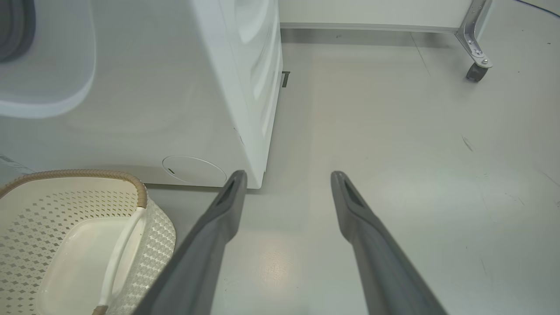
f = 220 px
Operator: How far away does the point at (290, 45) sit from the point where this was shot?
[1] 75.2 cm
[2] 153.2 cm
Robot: [1]
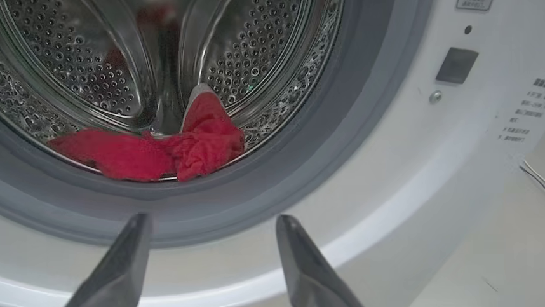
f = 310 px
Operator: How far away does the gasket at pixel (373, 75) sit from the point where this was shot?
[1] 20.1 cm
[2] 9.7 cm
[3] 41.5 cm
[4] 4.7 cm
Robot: [1]
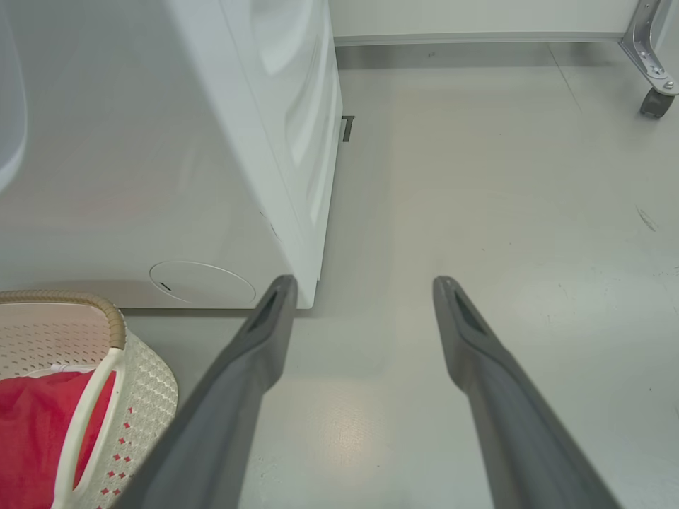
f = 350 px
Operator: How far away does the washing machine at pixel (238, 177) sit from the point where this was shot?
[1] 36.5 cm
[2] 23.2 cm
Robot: [2]
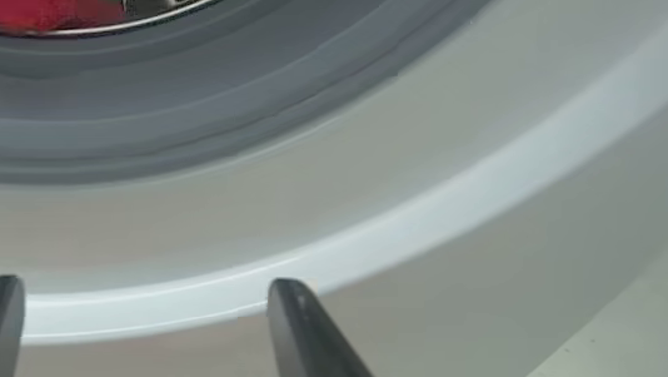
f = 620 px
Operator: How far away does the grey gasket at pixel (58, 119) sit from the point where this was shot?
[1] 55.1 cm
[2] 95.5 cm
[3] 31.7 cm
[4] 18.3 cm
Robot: [4]
